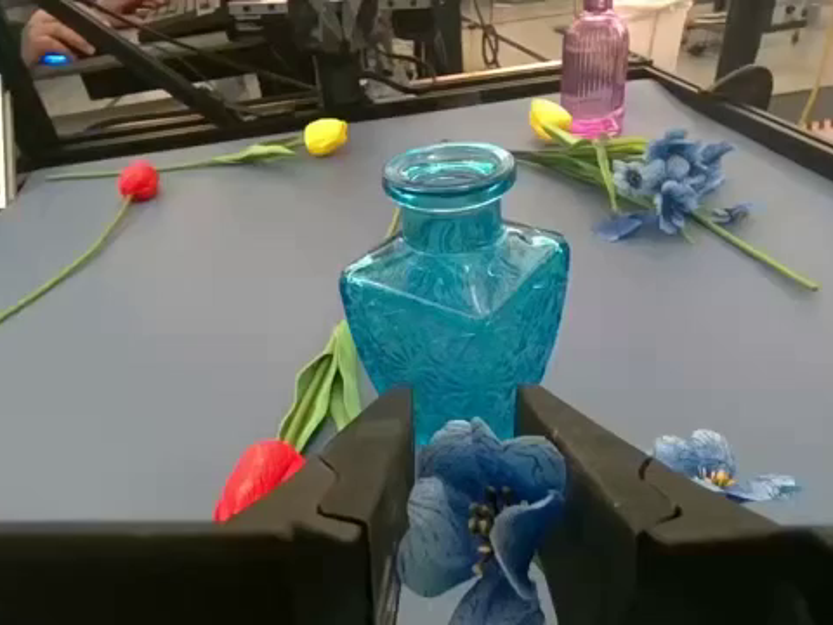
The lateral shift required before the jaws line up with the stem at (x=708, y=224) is 0.195 m right.
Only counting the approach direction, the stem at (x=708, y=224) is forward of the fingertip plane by 0.294 m.
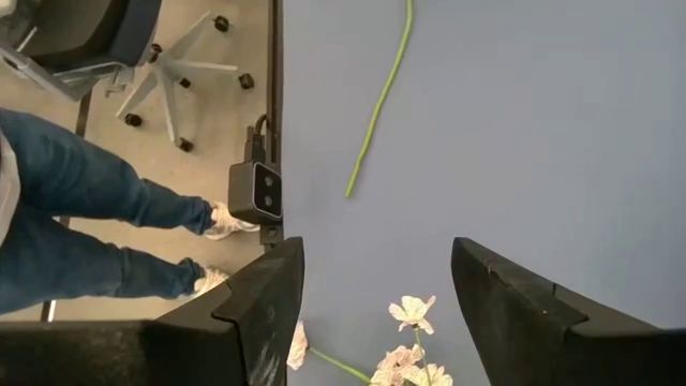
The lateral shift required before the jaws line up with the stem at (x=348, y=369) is 0.011 m left.
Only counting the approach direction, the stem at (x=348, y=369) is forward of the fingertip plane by 0.111 m.
